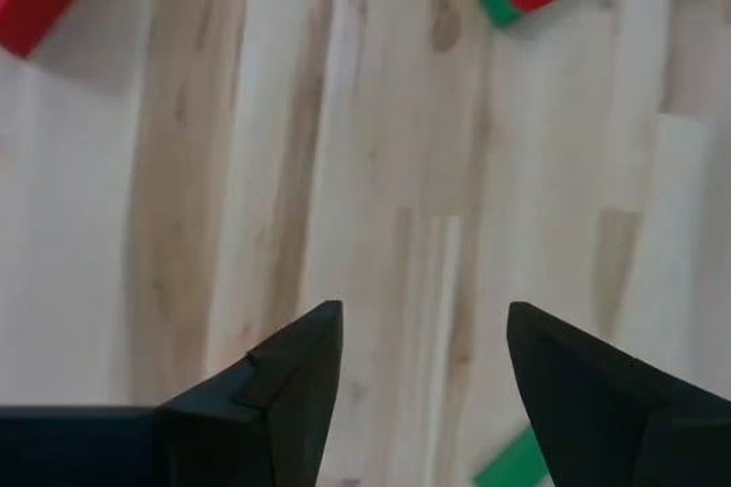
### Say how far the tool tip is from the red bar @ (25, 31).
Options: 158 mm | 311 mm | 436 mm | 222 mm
222 mm

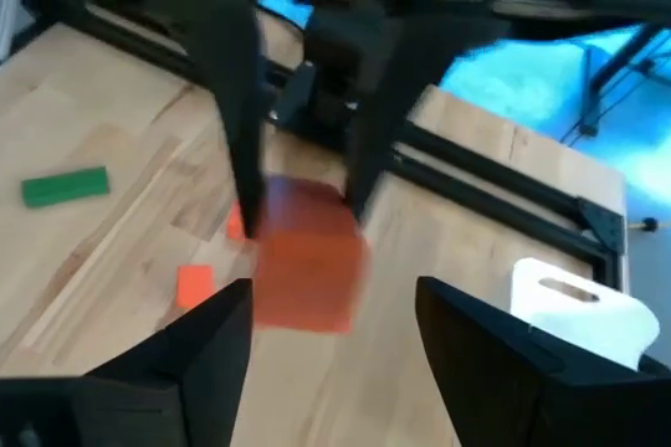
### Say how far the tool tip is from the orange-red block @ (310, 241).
16 mm

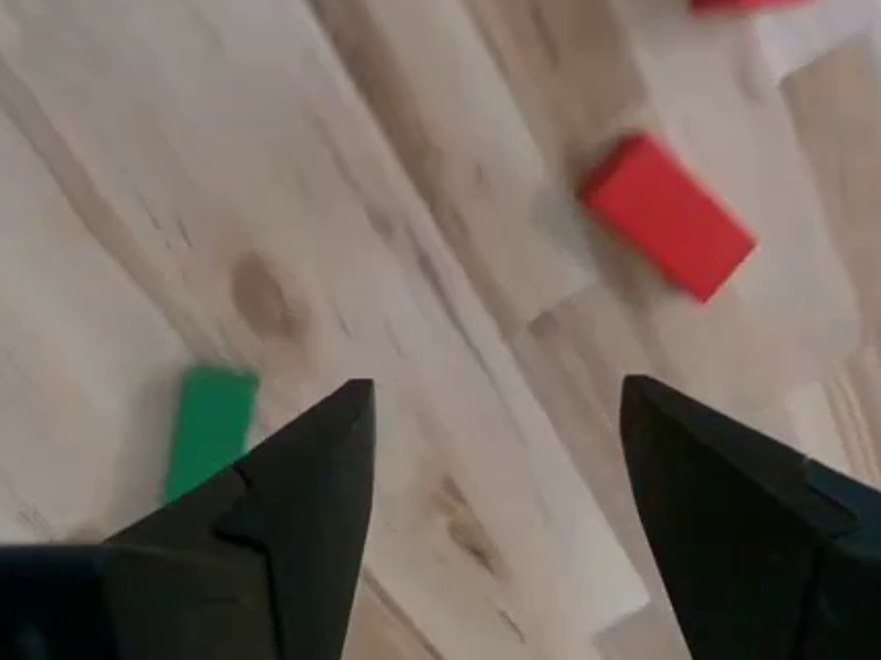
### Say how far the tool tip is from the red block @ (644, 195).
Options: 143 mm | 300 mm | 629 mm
143 mm

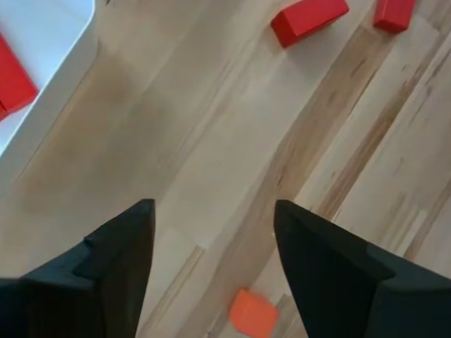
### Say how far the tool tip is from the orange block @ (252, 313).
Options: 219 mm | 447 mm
219 mm

